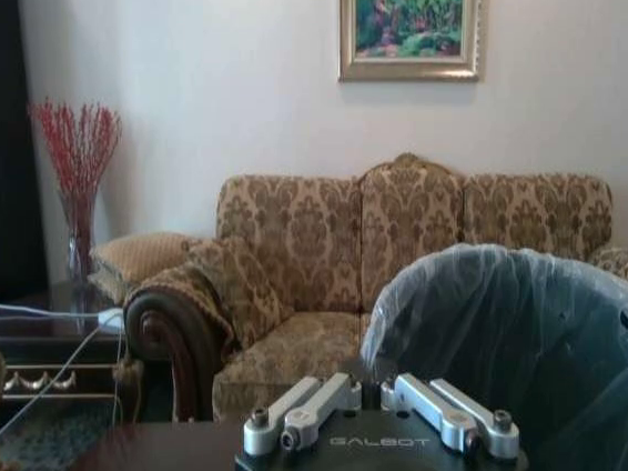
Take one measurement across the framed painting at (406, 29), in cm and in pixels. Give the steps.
Physical size ≈ 78.1 cm
Opposite edges: (341, 29), (479, 29)
Apparent size = 479 - 341 = 138 px
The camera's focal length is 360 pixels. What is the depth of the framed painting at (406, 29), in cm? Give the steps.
Depth = focal length * physical size / apparent size = 360 * 78.1 / 138 = 203.7 cm
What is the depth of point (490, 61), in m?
2.057
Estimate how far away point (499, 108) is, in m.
2.076
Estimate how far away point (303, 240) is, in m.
1.823
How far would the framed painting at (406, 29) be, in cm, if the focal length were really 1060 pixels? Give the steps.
Depth = focal length * physical size / apparent size = 1060 * 78.1 / 138 = 599.9 cm
